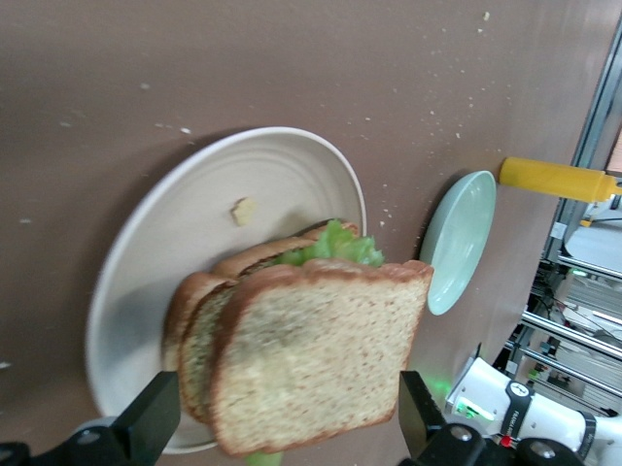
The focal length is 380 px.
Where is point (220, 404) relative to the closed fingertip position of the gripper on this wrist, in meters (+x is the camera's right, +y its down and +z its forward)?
(-0.035, 0.019, 0.017)

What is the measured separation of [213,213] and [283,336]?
7.5 centimetres

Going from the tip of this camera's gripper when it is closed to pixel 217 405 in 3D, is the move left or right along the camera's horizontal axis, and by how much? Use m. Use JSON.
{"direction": "left", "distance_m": 0.036}

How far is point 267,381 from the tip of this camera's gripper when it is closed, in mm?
32

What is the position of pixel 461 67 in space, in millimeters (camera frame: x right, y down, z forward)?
(155, -179, 394)

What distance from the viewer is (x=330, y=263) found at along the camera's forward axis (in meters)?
0.207

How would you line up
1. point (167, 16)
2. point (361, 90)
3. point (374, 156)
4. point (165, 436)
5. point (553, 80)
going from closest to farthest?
point (165, 436) → point (167, 16) → point (361, 90) → point (374, 156) → point (553, 80)

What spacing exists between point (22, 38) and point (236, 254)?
13.5 centimetres

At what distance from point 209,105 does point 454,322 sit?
0.639 meters

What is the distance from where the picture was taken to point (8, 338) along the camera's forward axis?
0.154 metres

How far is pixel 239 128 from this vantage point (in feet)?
0.683

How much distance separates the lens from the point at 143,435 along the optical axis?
0.120 meters

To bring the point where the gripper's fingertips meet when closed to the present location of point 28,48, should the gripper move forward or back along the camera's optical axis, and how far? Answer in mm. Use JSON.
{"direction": "back", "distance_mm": 32}

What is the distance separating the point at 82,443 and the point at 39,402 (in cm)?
9.7

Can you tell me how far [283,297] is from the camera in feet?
0.599

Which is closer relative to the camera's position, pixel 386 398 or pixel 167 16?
pixel 167 16

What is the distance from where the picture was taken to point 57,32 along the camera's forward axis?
13.7 cm

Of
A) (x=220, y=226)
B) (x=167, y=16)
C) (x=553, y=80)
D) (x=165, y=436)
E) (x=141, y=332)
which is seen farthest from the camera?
(x=553, y=80)

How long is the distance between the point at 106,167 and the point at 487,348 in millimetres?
1145

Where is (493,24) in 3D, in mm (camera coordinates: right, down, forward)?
(203, -241, 423)

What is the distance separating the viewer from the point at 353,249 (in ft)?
0.814

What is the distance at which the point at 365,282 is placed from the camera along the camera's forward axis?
0.674 ft

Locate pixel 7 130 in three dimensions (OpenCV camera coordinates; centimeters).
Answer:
(-11.0, -3.8, 13.5)

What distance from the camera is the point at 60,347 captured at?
0.171 m

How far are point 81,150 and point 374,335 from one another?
0.568ft

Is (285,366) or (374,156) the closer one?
(285,366)

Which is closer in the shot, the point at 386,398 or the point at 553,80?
the point at 386,398
